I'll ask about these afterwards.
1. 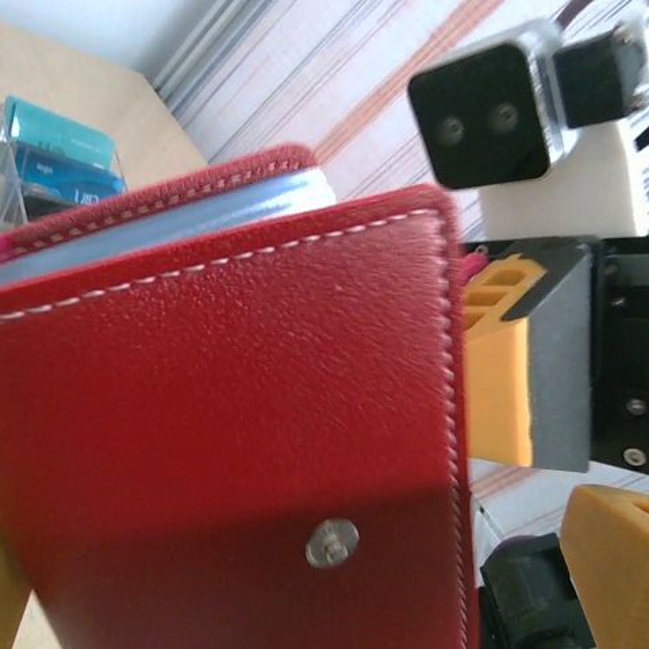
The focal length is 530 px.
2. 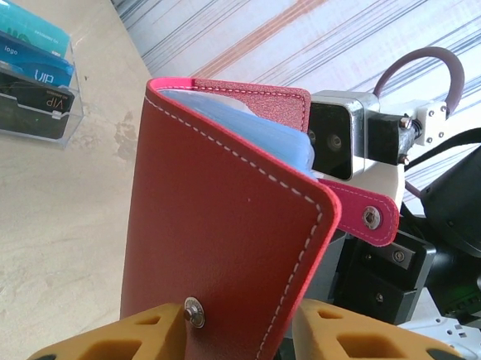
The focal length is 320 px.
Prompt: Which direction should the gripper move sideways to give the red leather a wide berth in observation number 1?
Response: right

